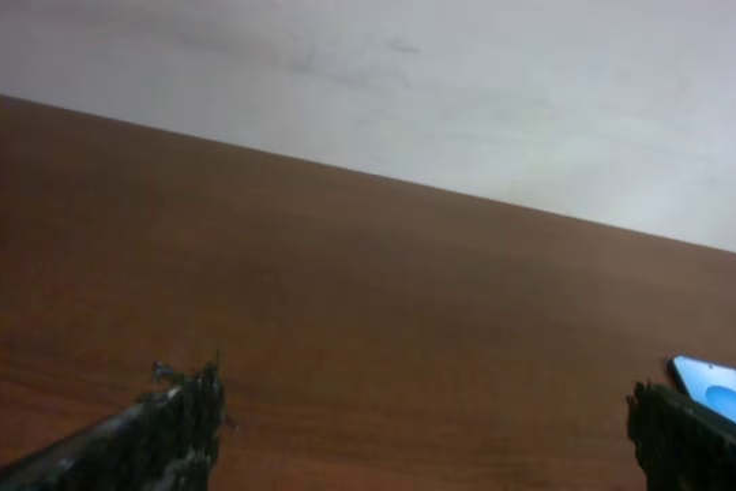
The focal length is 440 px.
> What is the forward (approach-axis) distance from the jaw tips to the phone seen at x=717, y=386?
~221 mm
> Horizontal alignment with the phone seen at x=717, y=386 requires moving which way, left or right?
right
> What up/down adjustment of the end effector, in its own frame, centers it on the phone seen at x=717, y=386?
down: 207 mm
